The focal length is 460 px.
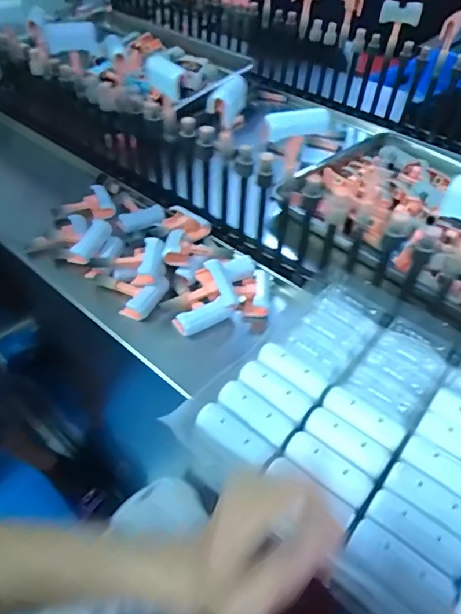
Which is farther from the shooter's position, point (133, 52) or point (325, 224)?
point (133, 52)

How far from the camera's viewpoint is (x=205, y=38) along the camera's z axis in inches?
53.26

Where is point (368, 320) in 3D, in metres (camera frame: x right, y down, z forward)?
(0.165, 0.016, 0.551)

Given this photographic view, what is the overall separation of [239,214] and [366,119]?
2.134 ft

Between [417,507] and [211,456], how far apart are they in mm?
174

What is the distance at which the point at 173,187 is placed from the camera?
802 mm

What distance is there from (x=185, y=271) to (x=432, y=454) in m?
0.406

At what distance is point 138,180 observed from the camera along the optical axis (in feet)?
2.898

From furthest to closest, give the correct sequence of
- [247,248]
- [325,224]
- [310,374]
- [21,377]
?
[21,377] > [247,248] > [325,224] > [310,374]

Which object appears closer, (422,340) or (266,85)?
(422,340)

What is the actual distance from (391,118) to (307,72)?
0.260 meters

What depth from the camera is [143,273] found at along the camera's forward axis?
0.651 meters

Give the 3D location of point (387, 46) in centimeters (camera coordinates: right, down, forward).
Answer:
(35.2, -58.7, 102.2)

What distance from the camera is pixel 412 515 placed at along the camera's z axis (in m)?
0.374

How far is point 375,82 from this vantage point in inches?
42.87

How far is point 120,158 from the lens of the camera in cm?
86.9

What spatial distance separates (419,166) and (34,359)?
1.362 m

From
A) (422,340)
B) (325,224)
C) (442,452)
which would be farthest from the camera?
(325,224)

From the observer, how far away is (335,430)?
0.425 metres

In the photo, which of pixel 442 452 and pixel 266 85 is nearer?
pixel 442 452

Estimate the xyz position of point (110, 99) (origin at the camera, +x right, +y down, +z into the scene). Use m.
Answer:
(-0.239, -0.416, 0.896)

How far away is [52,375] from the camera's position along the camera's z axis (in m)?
1.571

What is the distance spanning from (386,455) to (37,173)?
1.182m
